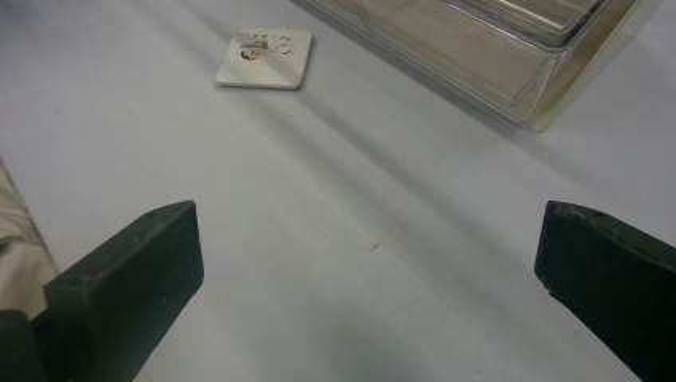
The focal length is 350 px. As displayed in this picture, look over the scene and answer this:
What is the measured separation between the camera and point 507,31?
0.426 ft

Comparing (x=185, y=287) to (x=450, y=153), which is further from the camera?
(x=450, y=153)

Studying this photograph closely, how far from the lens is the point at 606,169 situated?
186mm

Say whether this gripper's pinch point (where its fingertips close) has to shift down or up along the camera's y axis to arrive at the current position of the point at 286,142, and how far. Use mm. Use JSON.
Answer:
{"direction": "up", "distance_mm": 35}

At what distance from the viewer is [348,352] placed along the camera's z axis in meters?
0.145

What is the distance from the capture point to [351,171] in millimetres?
191

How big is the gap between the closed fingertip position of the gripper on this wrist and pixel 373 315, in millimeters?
63

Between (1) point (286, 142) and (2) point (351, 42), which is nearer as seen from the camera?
(1) point (286, 142)

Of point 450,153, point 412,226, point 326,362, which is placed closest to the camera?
point 326,362

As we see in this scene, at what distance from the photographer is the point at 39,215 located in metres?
0.187

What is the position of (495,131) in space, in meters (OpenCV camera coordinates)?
(0.092, -0.035, 0.202)

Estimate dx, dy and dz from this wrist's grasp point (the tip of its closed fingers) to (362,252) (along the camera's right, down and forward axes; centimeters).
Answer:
(0.3, 2.3, 5.5)

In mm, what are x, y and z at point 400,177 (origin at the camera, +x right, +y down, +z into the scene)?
(34, -7, 188)

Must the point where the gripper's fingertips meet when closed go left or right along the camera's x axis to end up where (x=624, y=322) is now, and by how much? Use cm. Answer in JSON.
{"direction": "right", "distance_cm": 4.7}

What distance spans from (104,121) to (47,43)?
11.3cm

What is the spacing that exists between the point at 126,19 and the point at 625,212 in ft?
1.194

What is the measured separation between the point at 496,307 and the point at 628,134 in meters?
0.136

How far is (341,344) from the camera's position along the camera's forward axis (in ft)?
0.480

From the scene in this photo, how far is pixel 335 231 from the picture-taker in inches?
6.82

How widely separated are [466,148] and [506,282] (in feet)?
0.251

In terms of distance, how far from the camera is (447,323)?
0.488ft

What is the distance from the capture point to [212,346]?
148 mm

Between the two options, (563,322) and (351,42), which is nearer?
(563,322)

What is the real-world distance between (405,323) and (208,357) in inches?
3.36

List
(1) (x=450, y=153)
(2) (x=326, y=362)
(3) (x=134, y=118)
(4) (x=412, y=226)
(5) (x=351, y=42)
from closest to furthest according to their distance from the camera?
(2) (x=326, y=362)
(4) (x=412, y=226)
(1) (x=450, y=153)
(3) (x=134, y=118)
(5) (x=351, y=42)

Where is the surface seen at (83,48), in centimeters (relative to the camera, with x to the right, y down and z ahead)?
(-19.3, -10.8, 26.1)
